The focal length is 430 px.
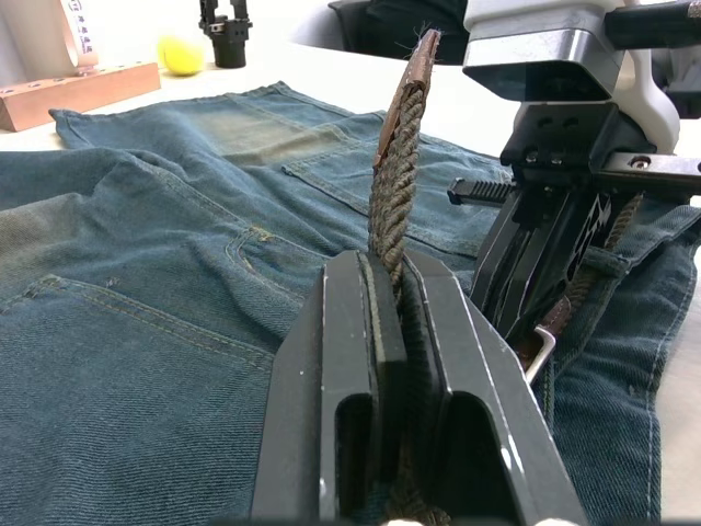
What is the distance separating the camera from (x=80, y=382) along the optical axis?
0.574ft

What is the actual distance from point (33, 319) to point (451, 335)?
8.46 inches

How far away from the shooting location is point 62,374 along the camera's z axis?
17.9 cm

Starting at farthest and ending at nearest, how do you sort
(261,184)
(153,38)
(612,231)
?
(153,38)
(261,184)
(612,231)

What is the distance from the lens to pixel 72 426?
0.520 ft

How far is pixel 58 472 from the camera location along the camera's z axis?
14.4cm

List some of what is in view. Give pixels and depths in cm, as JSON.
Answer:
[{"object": "buckle", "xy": [536, 352], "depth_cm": 17.6}, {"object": "wooden block", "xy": [78, 94], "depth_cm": 48.0}, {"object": "braided belt", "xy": [395, 185], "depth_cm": 9.0}, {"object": "yellow ball", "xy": [181, 53], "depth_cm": 61.9}, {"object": "shorts", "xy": [164, 286], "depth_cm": 22.4}]

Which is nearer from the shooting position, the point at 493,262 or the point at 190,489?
the point at 190,489

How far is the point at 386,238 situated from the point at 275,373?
1.44 inches

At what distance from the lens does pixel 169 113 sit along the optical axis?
17.95 inches

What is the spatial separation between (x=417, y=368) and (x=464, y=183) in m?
0.180

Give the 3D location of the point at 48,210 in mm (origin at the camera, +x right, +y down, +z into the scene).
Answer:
(-188, -31, 269)

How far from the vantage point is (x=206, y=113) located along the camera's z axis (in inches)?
18.91

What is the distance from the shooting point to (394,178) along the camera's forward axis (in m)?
0.093

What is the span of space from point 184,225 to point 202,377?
122mm

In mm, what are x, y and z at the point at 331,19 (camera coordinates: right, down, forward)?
(-39, -564, 1001)

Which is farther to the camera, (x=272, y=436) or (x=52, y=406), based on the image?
(x=52, y=406)

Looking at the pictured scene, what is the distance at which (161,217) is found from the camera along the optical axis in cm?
27.4
